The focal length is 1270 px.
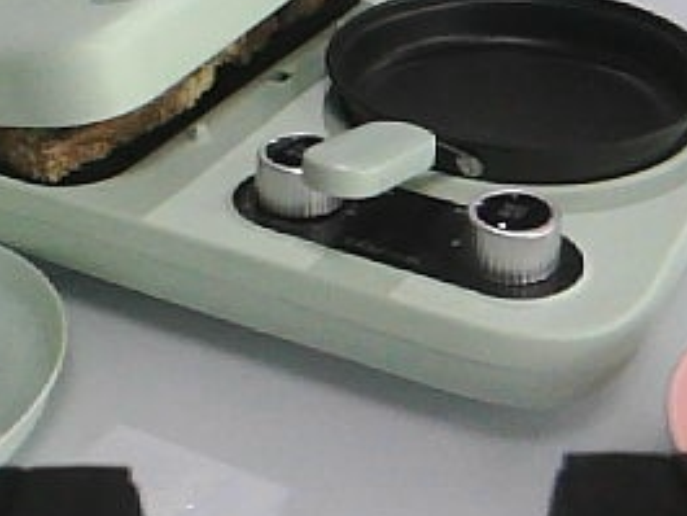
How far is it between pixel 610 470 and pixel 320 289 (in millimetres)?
331

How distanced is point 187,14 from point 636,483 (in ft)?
1.304

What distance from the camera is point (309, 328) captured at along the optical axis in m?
0.453

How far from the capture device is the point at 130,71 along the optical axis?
45.6 centimetres

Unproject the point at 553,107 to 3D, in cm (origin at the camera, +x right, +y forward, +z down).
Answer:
(9.1, 55.5, -6.5)

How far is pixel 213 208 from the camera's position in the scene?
0.473 metres

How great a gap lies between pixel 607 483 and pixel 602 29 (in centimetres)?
51.0

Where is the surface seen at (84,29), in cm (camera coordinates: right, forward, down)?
(-9.3, 45.3, -8.2)

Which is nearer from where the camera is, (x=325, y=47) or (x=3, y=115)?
(x=3, y=115)

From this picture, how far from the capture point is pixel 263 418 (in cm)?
46.3

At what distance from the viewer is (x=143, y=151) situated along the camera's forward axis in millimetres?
508

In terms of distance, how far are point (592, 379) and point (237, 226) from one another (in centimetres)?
13.6

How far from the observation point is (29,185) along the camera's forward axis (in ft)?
1.597

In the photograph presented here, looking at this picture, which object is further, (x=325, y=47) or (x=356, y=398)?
(x=325, y=47)

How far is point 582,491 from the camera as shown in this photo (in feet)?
0.345

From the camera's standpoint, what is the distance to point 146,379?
0.481 metres

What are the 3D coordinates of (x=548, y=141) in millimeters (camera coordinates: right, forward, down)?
(84, 524, -48)

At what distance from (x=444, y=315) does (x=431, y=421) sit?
0.060 meters

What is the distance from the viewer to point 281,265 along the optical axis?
1.452 ft

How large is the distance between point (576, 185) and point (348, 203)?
88 millimetres
